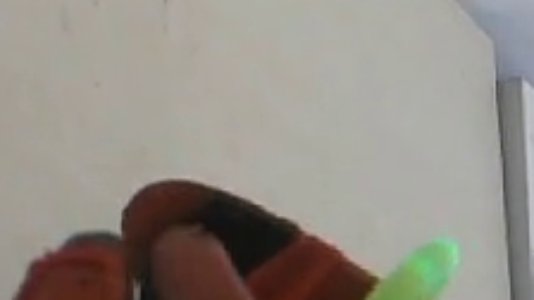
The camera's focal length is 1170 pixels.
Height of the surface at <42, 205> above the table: 0.0 cm
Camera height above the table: 30.4 cm
